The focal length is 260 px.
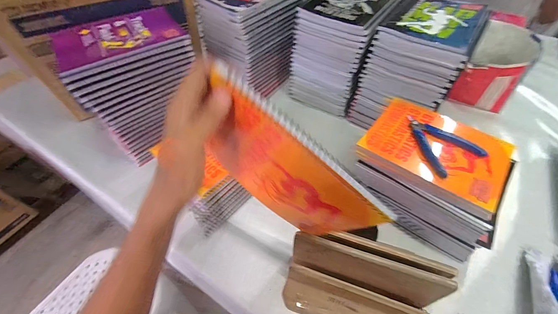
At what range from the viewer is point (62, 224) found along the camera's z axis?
133.7cm

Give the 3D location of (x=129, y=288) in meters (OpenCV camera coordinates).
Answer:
(-0.141, 0.125, 0.248)

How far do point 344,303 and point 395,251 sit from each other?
4.50 inches

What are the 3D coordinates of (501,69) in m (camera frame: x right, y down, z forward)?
(0.490, -0.191, 0.558)

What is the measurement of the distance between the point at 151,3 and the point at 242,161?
1.457 feet

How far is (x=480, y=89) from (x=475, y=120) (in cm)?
7.2

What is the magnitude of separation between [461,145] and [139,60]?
1.754 feet

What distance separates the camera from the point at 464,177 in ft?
1.21

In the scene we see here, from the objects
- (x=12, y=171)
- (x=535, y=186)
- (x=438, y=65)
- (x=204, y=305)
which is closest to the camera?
(x=438, y=65)

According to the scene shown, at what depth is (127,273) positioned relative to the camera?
0.24 m

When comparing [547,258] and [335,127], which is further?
[335,127]

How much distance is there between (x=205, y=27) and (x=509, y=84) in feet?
2.32

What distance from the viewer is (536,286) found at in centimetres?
36.2

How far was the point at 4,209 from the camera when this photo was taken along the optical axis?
109.7 cm

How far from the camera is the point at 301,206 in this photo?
29.3 cm

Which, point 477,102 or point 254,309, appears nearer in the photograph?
point 254,309

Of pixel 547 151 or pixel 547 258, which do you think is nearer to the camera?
pixel 547 258

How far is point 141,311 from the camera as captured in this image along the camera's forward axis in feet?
0.91

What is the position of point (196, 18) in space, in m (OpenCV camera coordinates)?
(-0.182, -0.308, 0.577)

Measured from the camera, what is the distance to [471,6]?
49.6 cm

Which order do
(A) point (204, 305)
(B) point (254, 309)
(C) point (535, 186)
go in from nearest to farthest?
(B) point (254, 309)
(C) point (535, 186)
(A) point (204, 305)

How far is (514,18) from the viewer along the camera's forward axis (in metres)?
0.86

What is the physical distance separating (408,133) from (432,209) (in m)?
0.13
